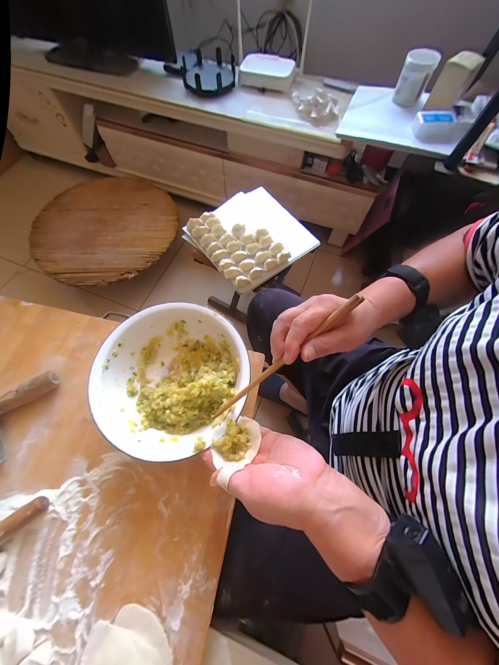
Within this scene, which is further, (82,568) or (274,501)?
(82,568)

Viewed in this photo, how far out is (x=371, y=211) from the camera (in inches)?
33.85

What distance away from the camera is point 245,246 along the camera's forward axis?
691mm

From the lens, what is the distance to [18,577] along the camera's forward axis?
1.025 ft

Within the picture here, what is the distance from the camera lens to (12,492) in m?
0.35

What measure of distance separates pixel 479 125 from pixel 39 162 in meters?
1.91

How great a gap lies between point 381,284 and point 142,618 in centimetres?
52.0

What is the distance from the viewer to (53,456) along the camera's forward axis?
36.7 cm

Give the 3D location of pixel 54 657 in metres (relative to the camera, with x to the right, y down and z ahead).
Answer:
(-0.227, 0.380, 0.283)

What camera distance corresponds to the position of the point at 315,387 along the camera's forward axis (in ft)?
1.59

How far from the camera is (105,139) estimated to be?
1.08 metres

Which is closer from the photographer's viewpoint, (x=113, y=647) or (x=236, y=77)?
(x=113, y=647)

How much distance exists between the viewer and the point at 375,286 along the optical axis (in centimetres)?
32.6

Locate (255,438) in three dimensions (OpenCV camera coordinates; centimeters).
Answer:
(0.8, 13.6, 31.1)

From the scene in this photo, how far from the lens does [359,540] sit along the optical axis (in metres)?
0.22

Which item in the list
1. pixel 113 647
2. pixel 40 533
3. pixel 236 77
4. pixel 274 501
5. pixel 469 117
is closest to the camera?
pixel 274 501

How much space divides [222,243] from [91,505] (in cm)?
64.4

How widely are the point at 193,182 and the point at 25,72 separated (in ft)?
2.48

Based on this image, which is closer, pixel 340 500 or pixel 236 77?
pixel 340 500

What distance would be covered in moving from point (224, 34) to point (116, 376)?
1721 millimetres

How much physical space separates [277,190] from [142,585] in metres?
1.14

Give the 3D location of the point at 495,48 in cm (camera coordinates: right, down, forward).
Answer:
(57.0, -65.9, 56.3)

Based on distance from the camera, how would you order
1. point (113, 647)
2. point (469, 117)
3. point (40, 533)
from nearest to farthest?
1. point (113, 647)
2. point (40, 533)
3. point (469, 117)
